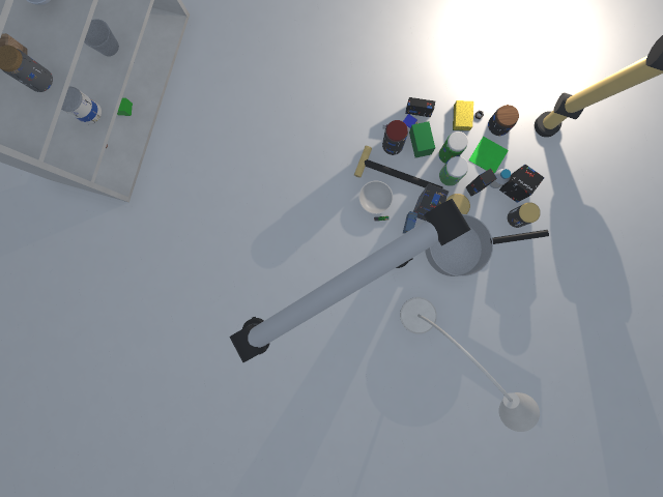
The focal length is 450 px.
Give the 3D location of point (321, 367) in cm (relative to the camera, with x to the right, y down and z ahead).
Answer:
(-3.3, 40.3, 154.7)

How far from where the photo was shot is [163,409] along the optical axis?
61.36 inches

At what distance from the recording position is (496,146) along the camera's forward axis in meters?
1.584

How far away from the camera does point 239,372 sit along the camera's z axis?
61.34 inches

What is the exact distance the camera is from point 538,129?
1.564m

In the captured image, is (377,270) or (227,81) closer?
(377,270)

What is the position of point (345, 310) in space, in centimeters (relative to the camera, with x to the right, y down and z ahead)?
(4.8, 21.1, 156.0)

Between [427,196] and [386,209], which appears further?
[386,209]

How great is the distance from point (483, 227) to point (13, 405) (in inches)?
67.46

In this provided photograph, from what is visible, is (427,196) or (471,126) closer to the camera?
(427,196)

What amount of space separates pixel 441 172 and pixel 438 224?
30.88 inches

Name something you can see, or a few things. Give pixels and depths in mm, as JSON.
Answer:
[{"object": "hammer", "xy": [386, 170], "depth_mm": 1572}, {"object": "jar", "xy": [395, 137], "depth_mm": 1450}, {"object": "block", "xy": [422, 139], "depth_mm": 1524}]

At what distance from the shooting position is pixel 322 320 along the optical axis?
1.561 m

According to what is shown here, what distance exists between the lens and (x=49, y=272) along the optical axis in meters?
1.620

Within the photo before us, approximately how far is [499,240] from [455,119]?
17.69 inches

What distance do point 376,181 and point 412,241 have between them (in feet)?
2.513

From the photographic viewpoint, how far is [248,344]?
981 mm

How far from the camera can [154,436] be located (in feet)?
5.091
